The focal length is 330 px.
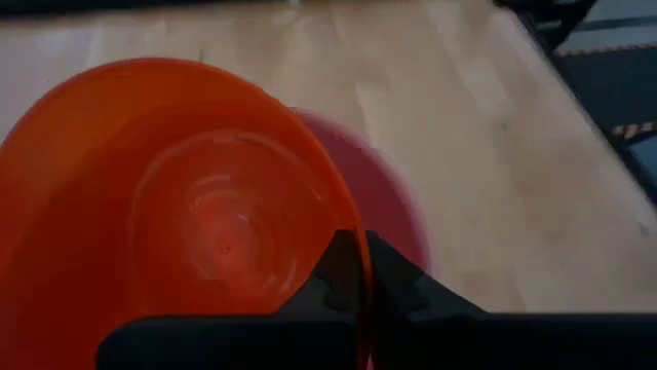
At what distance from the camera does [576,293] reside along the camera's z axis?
26.9cm

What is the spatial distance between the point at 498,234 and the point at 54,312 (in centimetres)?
30.5

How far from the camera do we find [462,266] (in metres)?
0.278

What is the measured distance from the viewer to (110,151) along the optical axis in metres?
0.136

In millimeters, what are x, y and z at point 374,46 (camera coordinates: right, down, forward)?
(55, -181, 425)

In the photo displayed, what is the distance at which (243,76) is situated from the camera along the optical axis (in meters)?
0.390

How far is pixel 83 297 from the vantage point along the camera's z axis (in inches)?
5.29

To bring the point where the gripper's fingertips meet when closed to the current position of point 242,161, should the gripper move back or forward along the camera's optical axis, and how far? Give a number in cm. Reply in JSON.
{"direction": "forward", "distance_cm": 3.1}

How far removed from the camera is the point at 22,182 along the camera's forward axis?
0.123m

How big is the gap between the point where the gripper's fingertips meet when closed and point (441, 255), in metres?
0.196

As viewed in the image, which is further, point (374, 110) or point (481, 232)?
point (374, 110)

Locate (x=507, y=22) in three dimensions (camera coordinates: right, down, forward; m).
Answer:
(0.250, -0.235, 0.466)

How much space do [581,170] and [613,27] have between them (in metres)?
1.945

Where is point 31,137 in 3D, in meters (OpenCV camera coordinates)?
(-0.111, -0.019, 0.121)

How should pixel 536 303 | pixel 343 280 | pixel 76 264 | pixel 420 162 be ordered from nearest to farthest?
pixel 343 280, pixel 76 264, pixel 536 303, pixel 420 162

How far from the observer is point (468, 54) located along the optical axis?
424 millimetres

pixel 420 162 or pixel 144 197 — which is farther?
pixel 420 162

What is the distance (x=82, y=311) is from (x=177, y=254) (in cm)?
4.1

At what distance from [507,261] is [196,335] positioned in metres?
0.301

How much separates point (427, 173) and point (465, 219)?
57mm

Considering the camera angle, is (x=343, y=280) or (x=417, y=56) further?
(x=417, y=56)

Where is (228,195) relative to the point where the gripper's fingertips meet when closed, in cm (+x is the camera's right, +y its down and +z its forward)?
(-5.5, -1.6, 3.5)

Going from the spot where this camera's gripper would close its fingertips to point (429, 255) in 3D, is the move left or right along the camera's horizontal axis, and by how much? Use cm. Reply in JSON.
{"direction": "right", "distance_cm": 7.3}

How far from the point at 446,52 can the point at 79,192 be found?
0.420 metres

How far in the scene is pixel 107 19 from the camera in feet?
1.447

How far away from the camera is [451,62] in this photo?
0.414 meters

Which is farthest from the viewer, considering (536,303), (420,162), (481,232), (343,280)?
(420,162)
